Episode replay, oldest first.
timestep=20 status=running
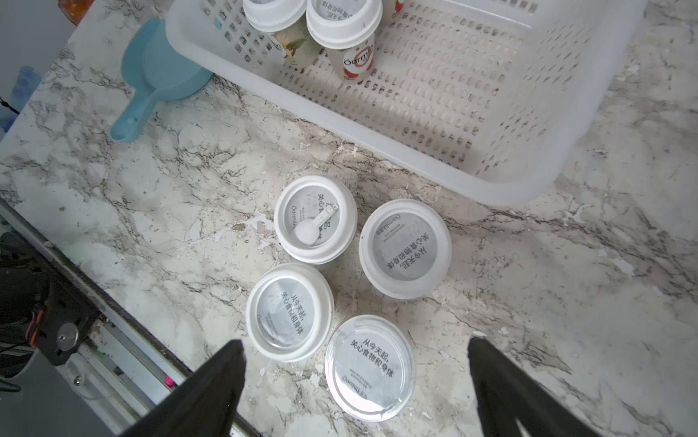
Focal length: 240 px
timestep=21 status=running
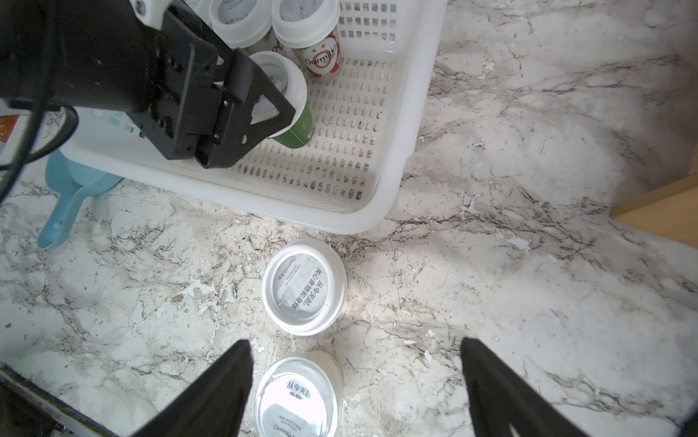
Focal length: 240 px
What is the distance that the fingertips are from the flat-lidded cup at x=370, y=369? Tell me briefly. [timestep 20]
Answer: Around 109 mm, I'd say.
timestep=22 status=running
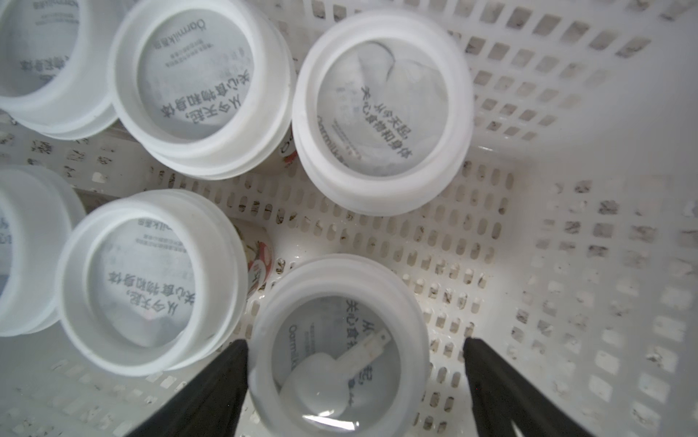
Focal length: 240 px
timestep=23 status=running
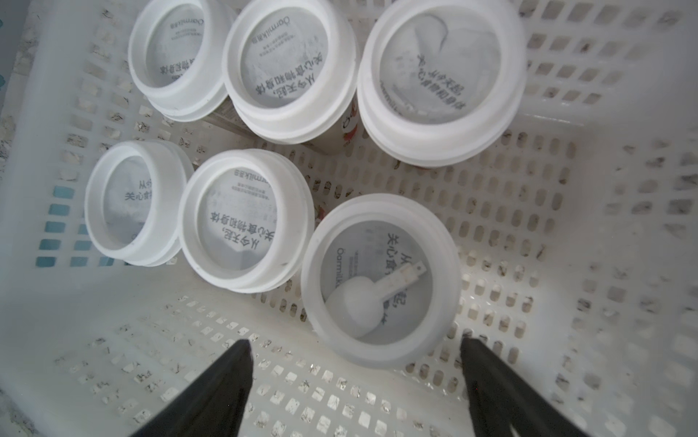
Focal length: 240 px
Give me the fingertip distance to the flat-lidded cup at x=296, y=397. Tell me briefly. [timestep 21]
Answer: About 141 mm straight-line.
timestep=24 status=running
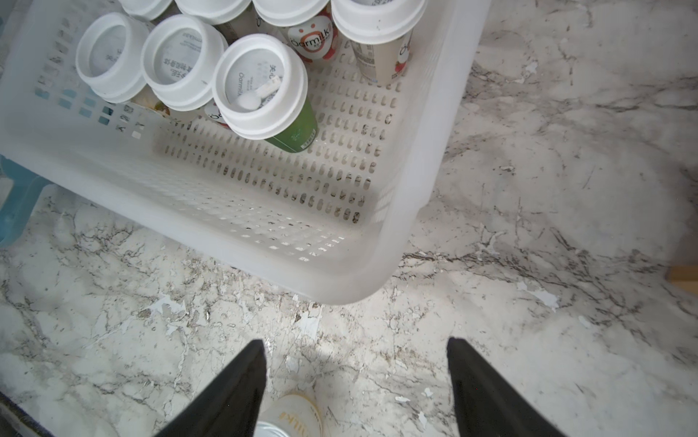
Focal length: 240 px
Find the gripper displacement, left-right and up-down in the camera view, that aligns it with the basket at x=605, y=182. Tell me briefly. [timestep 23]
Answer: Adjust 149 mm right and 41 mm up.
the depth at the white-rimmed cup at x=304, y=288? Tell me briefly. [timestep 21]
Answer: Approximately 206 mm.
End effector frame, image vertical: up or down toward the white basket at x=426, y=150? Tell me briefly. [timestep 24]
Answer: Should be up.
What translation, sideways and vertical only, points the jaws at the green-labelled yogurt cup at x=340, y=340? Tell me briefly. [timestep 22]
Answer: 5 mm left and 8 mm up in the gripper's frame.
